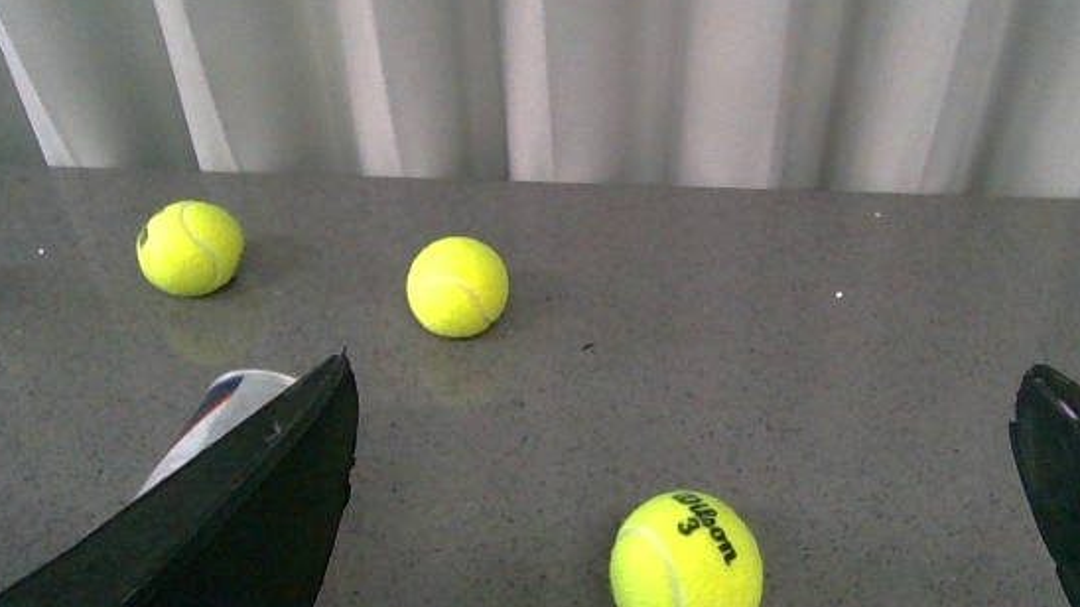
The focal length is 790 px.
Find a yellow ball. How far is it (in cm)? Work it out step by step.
Position in the image: (686, 574)
Endpoints: (609, 573), (763, 573)
Span in the image = 763 - 609 = 154 px
True span ~ 6.7 cm
Distance = focal length * true span / span in the image = 790 * 6.7 / 154 = 34.4 cm
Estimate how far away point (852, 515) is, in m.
0.418
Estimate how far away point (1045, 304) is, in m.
0.582
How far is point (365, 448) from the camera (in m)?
0.454
